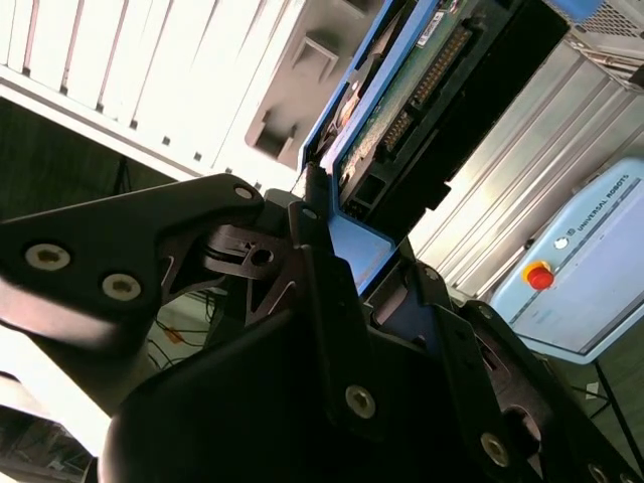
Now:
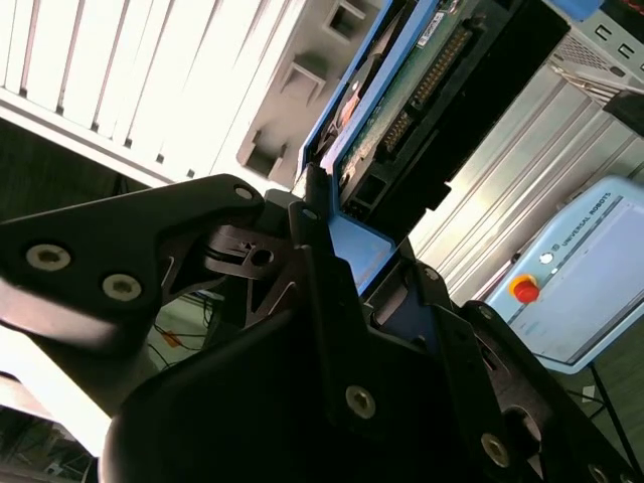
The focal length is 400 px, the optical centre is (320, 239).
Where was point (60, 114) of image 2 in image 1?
[64, 94]
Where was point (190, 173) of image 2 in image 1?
[197, 156]
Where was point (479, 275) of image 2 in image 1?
[491, 262]
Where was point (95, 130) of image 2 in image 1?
[100, 111]
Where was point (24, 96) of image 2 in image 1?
[27, 75]
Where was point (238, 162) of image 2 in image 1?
[247, 143]
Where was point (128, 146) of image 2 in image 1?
[133, 127]
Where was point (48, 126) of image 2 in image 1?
[52, 106]
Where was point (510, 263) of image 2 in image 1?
[523, 249]
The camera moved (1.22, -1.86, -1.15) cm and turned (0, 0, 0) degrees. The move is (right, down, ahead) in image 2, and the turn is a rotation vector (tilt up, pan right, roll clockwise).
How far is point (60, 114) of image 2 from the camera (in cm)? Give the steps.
In image 1: (64, 94)
Lens distortion: small
Without the rotation = (64, 94) rotated by (0, 0, 0) degrees = (64, 94)
Parallax in y = 94 - 114 = -20 px
Pixels from centre = 94 - 239 = -145 px
Depth = (focal length · move down - pixels from centre · move ahead) / parallax = (400 · (-1.86) - (-145) · (-1.15)) / (-20) = (-744 - 166.75) / (-20) = -910.75 / (-20) = 45.5 cm
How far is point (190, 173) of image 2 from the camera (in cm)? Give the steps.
In image 1: (197, 156)
Lens distortion: small
Without the rotation = (197, 156) rotated by (0, 0, 0) degrees = (197, 156)
Parallax in y = 156 - 173 = -17 px
Pixels from centre = 156 - 239 = -83 px
Depth = (focal length · move down - pixels from centre · move ahead) / parallax = (400 · (-1.86) - (-83) · (-1.15)) / (-17) = (-744 - 95.45) / (-17) = -839.45 / (-17) = 49.4 cm
